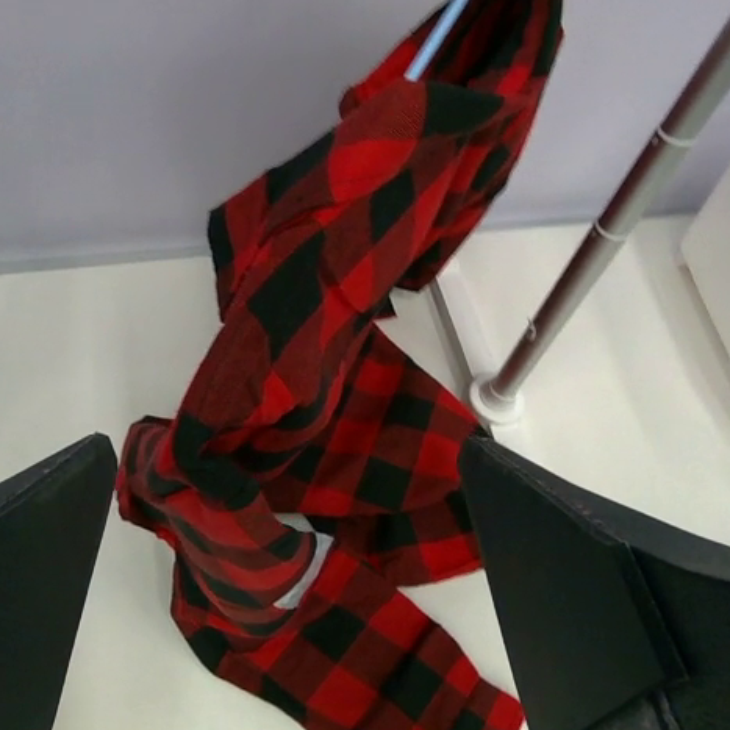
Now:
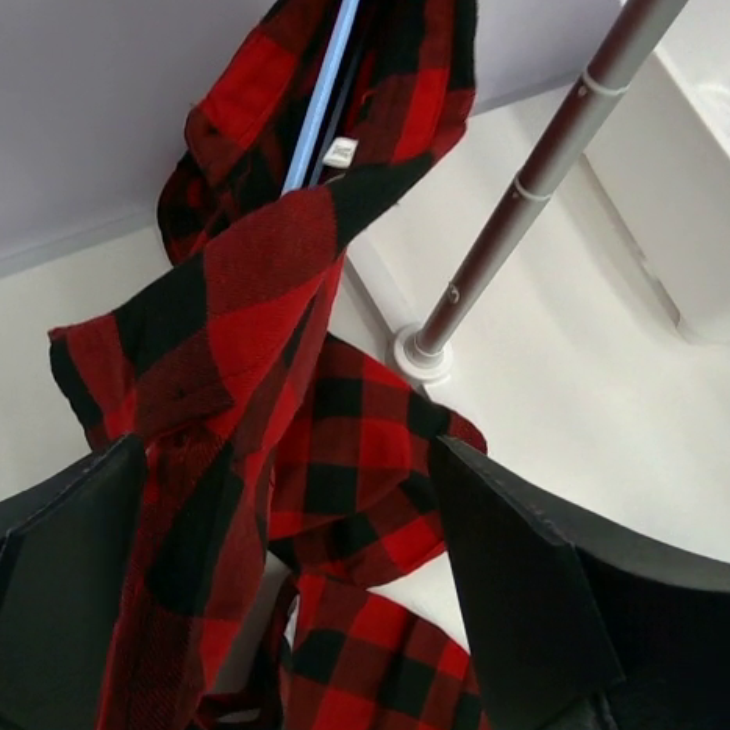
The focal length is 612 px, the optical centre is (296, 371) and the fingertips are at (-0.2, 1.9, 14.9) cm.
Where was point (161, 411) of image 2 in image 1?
[281, 215]
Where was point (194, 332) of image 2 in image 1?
[319, 164]
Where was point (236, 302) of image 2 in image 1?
[351, 141]
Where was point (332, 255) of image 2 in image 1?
[421, 129]
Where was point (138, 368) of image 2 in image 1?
[272, 201]
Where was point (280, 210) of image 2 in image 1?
[388, 86]
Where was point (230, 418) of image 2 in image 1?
[329, 213]
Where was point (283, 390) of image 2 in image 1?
[365, 260]
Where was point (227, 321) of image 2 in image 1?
[343, 151]
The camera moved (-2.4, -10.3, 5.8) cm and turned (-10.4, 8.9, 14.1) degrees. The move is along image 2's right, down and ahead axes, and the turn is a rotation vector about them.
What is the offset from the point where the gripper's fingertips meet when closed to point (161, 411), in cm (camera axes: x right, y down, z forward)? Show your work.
In image 1: (281, 215)
Lens distortion: small
Corrected for the turn = (281, 215) rotated by (10.4, -8.9, -14.1) degrees = (125, 107)
Shift in y = 107 - 411 = -304 px
Pixels from centre = 107 - 371 = -264 px
Depth = (focal length * move down - pixels from centre * move ahead) / shift = (612 * (-10.3) - (-264) * 5.8) / (-304) = (-6303.6 - (-1531.2)) / (-304) = -4772.4 / (-304) = 15.7 cm
Right of the camera = (x - centre x) * depth / focal length = (161 - 296) * 15.7 / 612 = -3.5 cm
Down from the camera = (y - centre y) * depth / focal length = (411 - 371) * 15.7 / 612 = 1.0 cm
From the fingertips = (right, down, depth) - fingertips = (-3.5, 1.0, 15.7) - (-0.2, 1.9, 14.9) = (-3.3, -0.9, 0.8) cm
Is that point where the fingertips would close? maybe
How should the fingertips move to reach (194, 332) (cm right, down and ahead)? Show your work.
In image 1: (319, 164)
Lens distortion: small
Corrected for the turn = (319, 164) rotated by (10.4, -8.9, -14.1) degrees = (151, 41)
Shift in y = 41 - 332 = -291 px
Pixels from centre = 41 - 371 = -330 px
Depth = (focal length * move down - pixels from centre * move ahead) / shift = (612 * (-10.3) - (-330) * 5.8) / (-291) = (-6303.6 - (-1914)) / (-291) = -4389.6 / (-291) = 15.1 cm
Right of the camera = (x - centre x) * depth / focal length = (194 - 296) * 15.1 / 612 = -2.5 cm
Down from the camera = (y - centre y) * depth / focal length = (332 - 371) * 15.1 / 612 = -1.0 cm
From the fingertips = (right, down, depth) - fingertips = (-2.5, -1.0, 15.1) - (-0.2, 1.9, 14.9) = (-2.3, -2.9, 0.2) cm
Is that point where the fingertips would close? no
